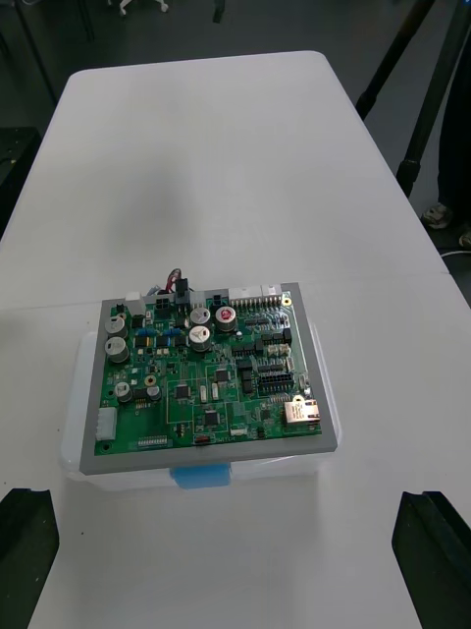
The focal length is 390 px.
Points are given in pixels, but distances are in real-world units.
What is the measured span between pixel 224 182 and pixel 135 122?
1.068 ft

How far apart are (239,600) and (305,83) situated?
107.3cm

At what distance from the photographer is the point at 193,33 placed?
3270 mm

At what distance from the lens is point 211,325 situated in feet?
1.136

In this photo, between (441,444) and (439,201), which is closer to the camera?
(441,444)

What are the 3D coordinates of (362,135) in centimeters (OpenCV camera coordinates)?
(28.2, -38.4, 81.5)

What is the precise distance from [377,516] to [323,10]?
433.5 centimetres

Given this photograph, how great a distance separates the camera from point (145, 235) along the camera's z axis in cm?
65.1

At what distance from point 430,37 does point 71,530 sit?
13.018 ft

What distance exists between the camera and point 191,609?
0.344m

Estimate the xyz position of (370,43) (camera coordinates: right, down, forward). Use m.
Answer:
(1.090, -2.110, 2.961)

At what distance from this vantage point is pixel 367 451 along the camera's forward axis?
417mm

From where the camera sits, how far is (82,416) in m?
0.343

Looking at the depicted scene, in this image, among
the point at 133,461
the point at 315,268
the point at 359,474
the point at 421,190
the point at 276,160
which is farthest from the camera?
the point at 421,190

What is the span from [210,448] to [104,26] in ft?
14.401

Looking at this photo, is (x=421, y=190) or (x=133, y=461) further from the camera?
(x=421, y=190)

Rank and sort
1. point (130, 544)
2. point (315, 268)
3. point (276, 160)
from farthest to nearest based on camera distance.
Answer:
1. point (276, 160)
2. point (315, 268)
3. point (130, 544)

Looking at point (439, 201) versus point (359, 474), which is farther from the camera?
point (439, 201)

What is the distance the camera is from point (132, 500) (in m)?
0.402

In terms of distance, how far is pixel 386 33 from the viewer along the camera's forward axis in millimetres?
3062

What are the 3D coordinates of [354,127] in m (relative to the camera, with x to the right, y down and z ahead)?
(0.272, -0.411, 0.836)

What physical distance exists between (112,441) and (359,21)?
162.13 inches

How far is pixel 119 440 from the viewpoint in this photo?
0.960 ft
